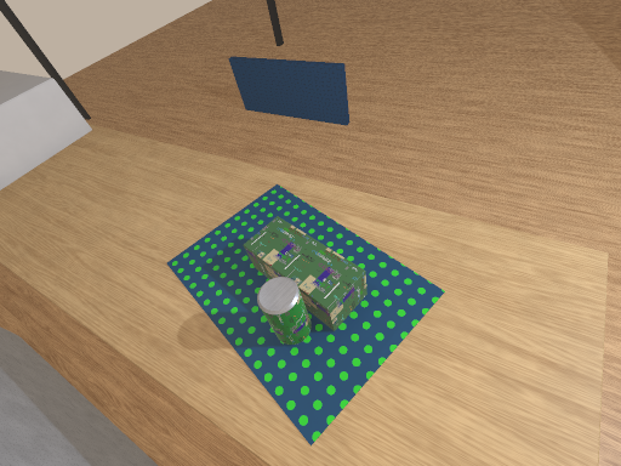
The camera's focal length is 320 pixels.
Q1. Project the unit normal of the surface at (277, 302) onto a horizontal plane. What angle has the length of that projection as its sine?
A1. ~0°

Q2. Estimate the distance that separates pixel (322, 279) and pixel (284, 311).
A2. ~10 cm

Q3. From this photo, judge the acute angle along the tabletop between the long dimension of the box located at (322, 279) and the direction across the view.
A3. ~43°

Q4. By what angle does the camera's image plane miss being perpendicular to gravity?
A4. ~42°

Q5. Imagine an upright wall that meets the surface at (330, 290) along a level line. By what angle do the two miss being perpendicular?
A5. ~0°

